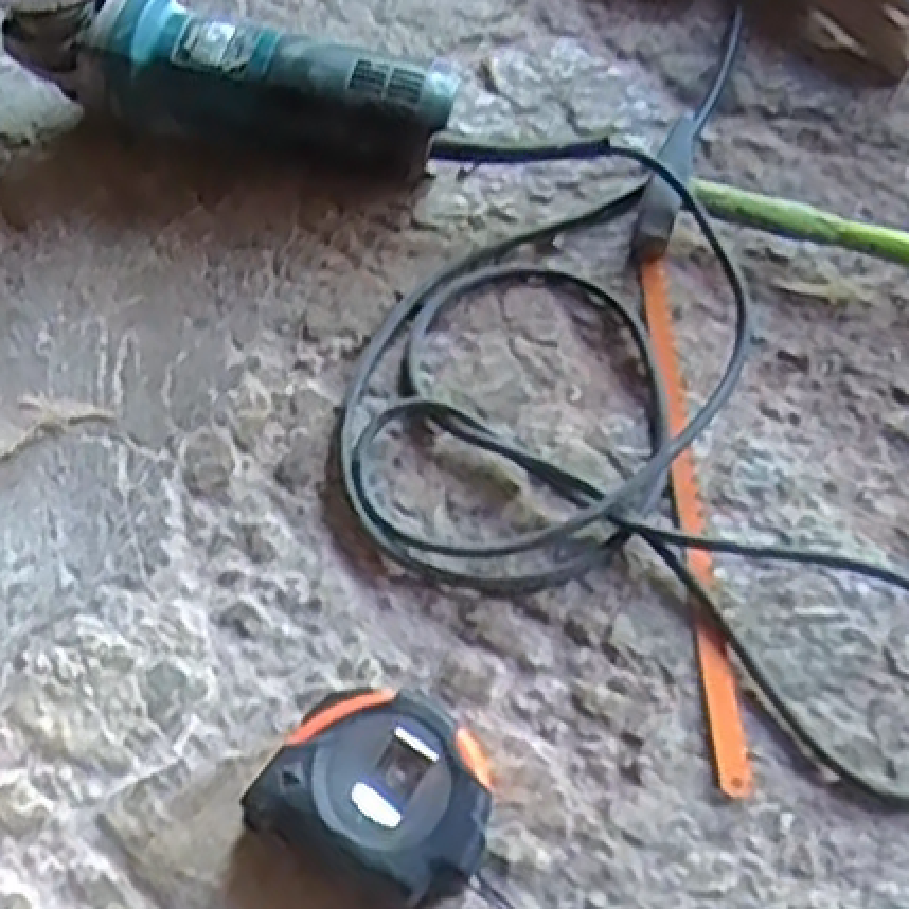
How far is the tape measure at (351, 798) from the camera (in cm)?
47.8
